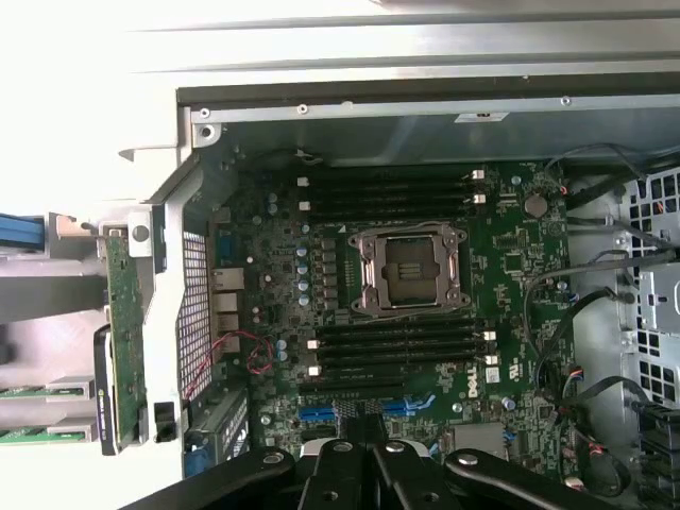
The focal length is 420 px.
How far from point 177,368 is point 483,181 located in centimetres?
27.8

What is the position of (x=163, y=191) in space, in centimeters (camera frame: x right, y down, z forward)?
(-9.2, -3.6, 21.9)

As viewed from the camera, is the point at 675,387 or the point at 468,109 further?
the point at 675,387

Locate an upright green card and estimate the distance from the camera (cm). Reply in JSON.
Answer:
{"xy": [125, 320], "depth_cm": 31.2}

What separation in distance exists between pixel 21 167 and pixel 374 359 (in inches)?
14.19

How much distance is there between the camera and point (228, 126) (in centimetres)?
22.0

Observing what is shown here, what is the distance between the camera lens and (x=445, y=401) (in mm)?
361

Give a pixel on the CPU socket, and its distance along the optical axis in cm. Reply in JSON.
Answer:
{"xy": [408, 271], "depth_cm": 35.9}

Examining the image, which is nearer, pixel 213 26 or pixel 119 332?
pixel 119 332

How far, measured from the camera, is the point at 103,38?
38.2 centimetres

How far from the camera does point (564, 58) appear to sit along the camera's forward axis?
394 mm

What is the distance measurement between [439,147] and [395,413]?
0.221 m

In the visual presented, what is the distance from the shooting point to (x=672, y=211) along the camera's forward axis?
0.332 metres

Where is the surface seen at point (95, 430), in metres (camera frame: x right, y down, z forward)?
(-0.204, 0.143, 0.346)

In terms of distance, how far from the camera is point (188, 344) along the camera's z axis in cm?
27.1

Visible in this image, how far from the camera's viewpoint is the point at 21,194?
0.374 meters

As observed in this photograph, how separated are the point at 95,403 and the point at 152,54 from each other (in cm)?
31.8

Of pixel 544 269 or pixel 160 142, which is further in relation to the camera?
pixel 544 269

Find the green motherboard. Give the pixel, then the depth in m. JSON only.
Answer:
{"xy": [510, 255], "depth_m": 0.365}

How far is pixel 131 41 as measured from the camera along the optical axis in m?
0.383
